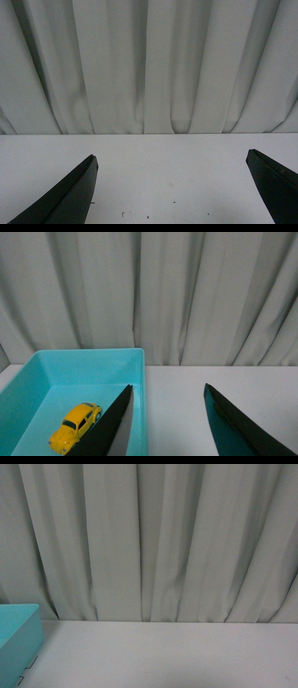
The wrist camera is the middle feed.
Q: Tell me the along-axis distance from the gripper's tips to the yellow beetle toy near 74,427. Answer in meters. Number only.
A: 0.130
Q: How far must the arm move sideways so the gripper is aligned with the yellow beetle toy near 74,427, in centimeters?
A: left 13.7
